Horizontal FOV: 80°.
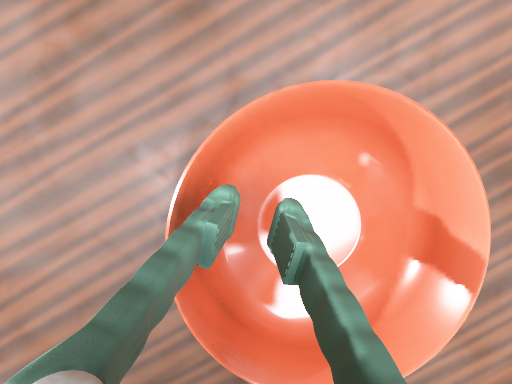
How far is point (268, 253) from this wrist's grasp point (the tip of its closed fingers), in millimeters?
62

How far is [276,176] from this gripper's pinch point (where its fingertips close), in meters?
0.052

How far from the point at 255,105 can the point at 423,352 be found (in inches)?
6.91

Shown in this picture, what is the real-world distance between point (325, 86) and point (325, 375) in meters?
0.174

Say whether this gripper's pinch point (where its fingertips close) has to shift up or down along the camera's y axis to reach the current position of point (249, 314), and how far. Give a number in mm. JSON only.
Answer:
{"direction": "down", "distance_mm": 72}

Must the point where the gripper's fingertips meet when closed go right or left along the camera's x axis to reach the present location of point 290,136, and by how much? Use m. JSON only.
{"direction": "right", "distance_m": 0.024}

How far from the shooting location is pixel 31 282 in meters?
0.232

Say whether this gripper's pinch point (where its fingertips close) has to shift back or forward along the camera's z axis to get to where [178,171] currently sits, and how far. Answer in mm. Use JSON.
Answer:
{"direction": "forward", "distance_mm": 50}

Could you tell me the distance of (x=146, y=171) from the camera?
225 millimetres

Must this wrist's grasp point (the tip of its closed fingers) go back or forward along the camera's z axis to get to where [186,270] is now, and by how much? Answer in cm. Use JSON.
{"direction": "back", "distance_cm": 5.4}

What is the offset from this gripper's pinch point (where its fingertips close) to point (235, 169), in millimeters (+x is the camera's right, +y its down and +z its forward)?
(-13, -30, 29)

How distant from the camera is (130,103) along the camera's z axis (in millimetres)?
218

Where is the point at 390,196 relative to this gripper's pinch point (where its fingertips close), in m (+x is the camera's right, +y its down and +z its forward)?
(0.097, -0.011, 0.040)

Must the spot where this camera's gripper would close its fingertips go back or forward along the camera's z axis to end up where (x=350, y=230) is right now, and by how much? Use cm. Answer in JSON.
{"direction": "forward", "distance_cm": 5.3}

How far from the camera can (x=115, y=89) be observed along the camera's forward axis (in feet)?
0.712

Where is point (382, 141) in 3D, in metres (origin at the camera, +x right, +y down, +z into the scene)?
(0.083, -0.033, 0.200)

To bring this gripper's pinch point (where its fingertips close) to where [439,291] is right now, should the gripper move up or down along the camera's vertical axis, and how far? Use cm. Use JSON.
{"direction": "down", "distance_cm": 4.9}

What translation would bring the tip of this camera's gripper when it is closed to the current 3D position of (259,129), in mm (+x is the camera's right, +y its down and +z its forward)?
(3, -53, 12)

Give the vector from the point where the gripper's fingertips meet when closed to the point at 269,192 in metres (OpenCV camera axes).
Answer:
(0.011, -0.014, 0.047)

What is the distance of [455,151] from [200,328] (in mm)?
175
